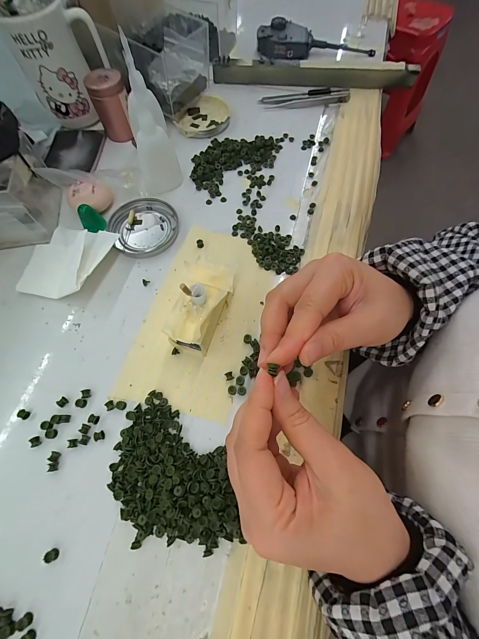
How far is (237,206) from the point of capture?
33.0 cm

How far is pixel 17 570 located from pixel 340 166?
486mm

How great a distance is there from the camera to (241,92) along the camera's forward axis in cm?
42.1

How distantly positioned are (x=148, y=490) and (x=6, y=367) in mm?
180

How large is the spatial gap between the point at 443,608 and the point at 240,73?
0.584 metres

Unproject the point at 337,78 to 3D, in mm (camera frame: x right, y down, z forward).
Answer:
(142, -350, 403)

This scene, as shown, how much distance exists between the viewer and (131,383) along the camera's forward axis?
25.0 cm

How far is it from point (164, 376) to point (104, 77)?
357 mm

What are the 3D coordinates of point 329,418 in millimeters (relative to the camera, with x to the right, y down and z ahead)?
(77, 85, 236)

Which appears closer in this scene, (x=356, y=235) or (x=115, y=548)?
(x=115, y=548)

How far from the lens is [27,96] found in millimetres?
358

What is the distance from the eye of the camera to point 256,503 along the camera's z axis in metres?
0.131

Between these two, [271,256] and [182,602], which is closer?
[182,602]

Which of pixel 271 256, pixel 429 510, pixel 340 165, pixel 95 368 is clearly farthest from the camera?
pixel 340 165

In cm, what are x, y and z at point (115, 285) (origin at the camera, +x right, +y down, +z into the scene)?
(-13.0, -3.5, 29.0)

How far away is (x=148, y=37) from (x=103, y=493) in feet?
1.879

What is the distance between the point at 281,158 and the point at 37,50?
0.302 meters

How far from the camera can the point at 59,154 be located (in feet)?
1.203

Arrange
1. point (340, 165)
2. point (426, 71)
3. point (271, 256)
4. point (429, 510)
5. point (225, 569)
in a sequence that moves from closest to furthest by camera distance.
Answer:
1. point (429, 510)
2. point (225, 569)
3. point (271, 256)
4. point (340, 165)
5. point (426, 71)

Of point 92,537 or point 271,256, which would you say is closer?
point 92,537

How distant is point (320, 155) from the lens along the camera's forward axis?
0.362m

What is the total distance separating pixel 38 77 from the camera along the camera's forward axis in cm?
33.6

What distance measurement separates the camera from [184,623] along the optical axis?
185 millimetres
